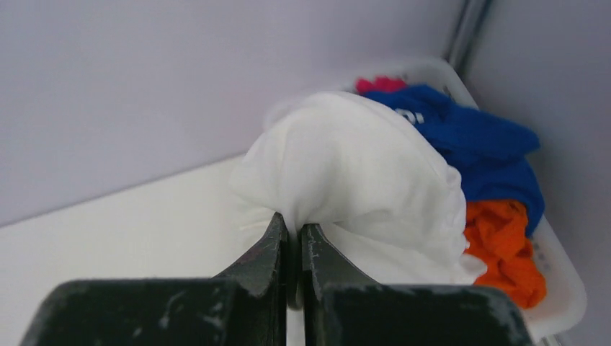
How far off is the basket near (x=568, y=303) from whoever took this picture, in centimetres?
29.2 cm
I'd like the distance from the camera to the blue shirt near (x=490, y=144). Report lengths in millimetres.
322 mm
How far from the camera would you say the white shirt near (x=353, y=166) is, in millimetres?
140 mm
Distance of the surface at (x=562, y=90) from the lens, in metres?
0.280 m
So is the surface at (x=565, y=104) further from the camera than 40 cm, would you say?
No
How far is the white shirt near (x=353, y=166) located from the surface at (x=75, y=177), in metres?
0.516 m
